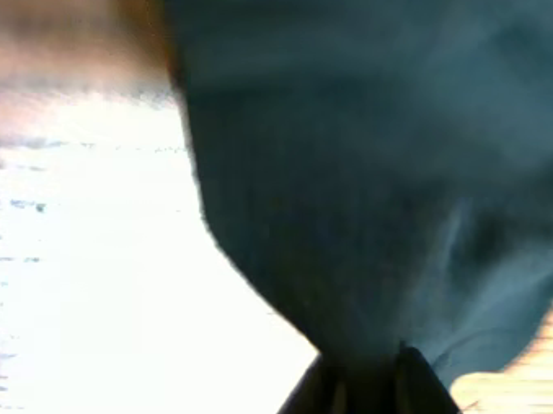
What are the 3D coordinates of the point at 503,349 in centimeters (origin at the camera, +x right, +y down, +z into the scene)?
(8.6, 5.5, 19.3)

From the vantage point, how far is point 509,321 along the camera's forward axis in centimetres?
18.5

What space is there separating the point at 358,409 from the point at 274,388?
0.373 ft

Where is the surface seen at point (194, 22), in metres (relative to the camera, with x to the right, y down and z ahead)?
(-0.017, -0.041, 0.119)

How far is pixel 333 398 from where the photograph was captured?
70mm

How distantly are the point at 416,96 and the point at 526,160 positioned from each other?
0.151 ft

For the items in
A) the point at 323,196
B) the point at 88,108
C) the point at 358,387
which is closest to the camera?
the point at 358,387

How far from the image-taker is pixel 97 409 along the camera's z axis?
16.5 centimetres

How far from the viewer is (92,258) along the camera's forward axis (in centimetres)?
14.3

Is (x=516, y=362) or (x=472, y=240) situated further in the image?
(x=516, y=362)

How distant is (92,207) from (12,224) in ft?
0.056

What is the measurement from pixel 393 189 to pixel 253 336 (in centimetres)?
6.1

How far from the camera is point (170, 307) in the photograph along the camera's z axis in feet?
0.506

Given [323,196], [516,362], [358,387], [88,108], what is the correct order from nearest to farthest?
[358,387] → [88,108] → [323,196] → [516,362]

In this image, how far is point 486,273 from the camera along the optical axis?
0.538 feet

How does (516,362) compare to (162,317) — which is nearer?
(162,317)

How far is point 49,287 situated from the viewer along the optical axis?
0.144 m

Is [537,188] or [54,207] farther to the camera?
[537,188]

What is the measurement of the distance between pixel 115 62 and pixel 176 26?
15mm

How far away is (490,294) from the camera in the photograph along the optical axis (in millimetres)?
170

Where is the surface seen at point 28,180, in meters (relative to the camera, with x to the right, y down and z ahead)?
(-0.055, -0.006, 0.130)

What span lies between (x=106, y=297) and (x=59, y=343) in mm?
18

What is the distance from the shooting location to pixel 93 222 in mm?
138
